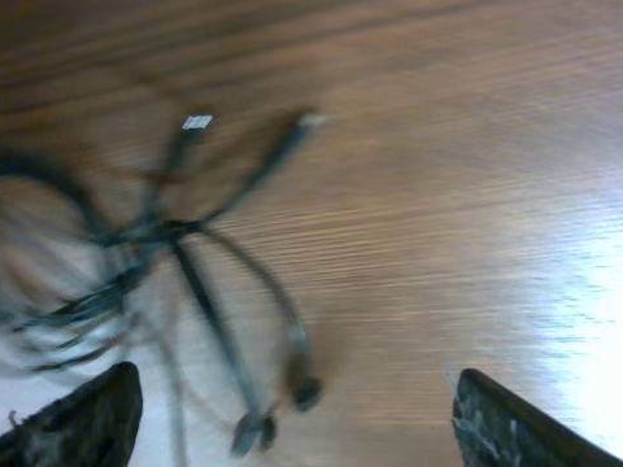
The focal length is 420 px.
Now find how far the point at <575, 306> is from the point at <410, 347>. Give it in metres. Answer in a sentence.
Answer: Taking depth into account, the point at <410, 347> and the point at <575, 306> are 0.070 m apart.
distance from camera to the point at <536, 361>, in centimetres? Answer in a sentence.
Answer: The z-distance from the camera to the point at <536, 361> is 18.4 cm.
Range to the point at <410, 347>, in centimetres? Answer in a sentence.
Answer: Along the camera's viewing axis, the point at <410, 347> is 19.6 cm out.
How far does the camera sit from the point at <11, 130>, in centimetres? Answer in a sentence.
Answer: The camera sees the point at <11, 130> at a depth of 20.9 cm.
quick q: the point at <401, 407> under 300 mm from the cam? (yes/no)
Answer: Yes
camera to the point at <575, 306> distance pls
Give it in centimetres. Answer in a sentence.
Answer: In camera coordinates, the point at <575, 306> has a depth of 17.3 cm.
